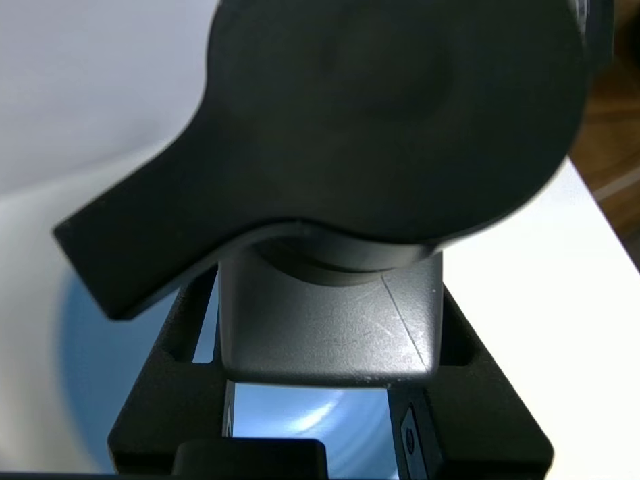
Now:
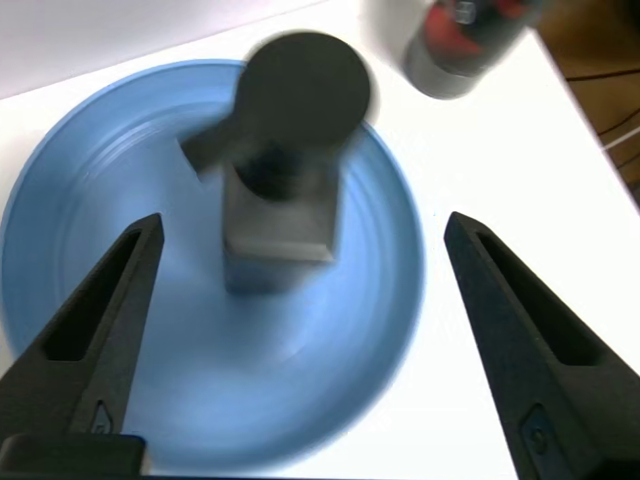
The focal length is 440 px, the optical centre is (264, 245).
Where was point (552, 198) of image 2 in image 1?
[560, 268]
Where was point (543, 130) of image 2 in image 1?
[549, 202]
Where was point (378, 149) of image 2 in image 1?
hidden
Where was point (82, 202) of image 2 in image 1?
hidden
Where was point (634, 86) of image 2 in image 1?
[637, 124]
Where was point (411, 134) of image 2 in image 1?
hidden
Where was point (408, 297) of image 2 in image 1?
hidden
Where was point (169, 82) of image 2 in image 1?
hidden
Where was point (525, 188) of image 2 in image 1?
[534, 258]
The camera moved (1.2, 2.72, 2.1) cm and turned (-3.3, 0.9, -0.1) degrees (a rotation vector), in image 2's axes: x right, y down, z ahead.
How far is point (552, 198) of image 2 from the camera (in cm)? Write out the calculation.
Same point in image 1: (560, 268)
Lens distortion: small
Without the rotation = (560, 268) rotated by (3.3, -0.9, 0.1) degrees = (550, 243)
Disparity in y = 243 − 198 = 45 px
Pixels from centre = 243 − 245 = -2 px
Depth = (focal length × move down − pixels from centre × move ahead) ÷ disparity = (440 × 2.72 − (-2) × 2.1) ÷ 45 = (1196.8 − (-4.2)) ÷ 45 = 1201 ÷ 45 = 26.7 cm
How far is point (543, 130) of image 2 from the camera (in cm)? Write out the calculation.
Same point in image 1: (549, 202)
Lens distortion: small
Without the rotation = (549, 202) rotated by (3.3, -0.9, 0.1) degrees = (541, 177)
Disparity in y = 177 − 130 = 47 px
Pixels from centre = 177 − 245 = -68 px
Depth = (focal length × move down − pixels from centre × move ahead) ÷ disparity = (440 × 2.72 − (-68) × 2.1) ÷ 47 = (1196.8 − (-142.8)) ÷ 47 = 1339.6 ÷ 47 = 28.5 cm
